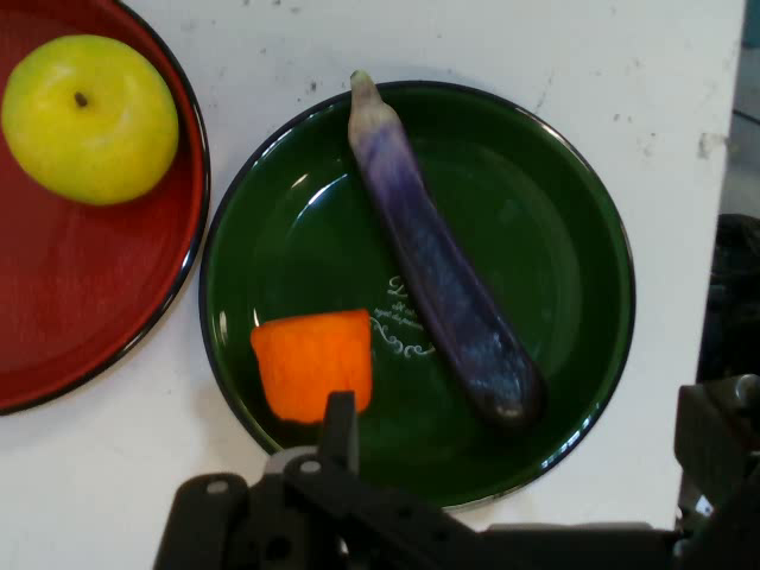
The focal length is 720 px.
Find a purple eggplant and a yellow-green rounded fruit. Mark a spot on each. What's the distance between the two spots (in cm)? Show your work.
Purple eggplant: pixel (502, 382), depth ≈ 36.3 cm
Yellow-green rounded fruit: pixel (90, 125), depth ≈ 34.8 cm
Offset across the image ≈ 23.7 cm
Depth offset = 36.3 - 34.8 = 1.5 cm
Distance = sqrt(offset across the image^2 + depth offset^2) = sqrt(23.7^2 + 1.5^2) = 23.7 cm
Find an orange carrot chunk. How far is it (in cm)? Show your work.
Position in the image: (315, 355)
Opposite edges: (260, 374), (369, 362)
Size in the image = sqrt((369 - 260)^2 + (374 - 362)^2) = 110 px
Real size ≈ 5.4 cm
Depth = focal length * real size / size in the image = 720 * 5.4 / 110 = 35.3 cm
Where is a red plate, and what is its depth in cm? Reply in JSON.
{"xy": [90, 276], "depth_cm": 40.3}
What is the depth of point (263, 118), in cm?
42.1
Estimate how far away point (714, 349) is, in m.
0.787
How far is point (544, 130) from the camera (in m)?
0.388
